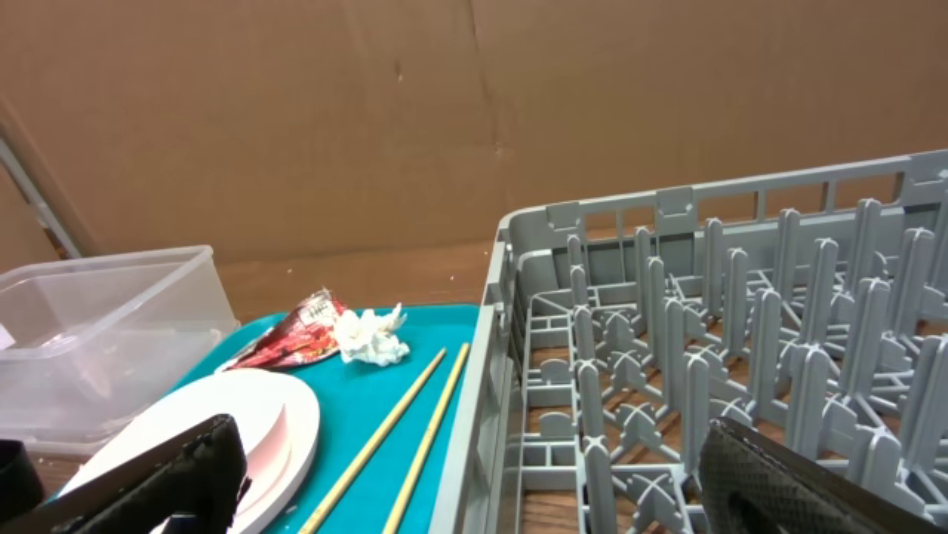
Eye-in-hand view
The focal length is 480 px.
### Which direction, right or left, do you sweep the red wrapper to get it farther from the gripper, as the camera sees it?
left

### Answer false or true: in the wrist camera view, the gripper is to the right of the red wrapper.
true

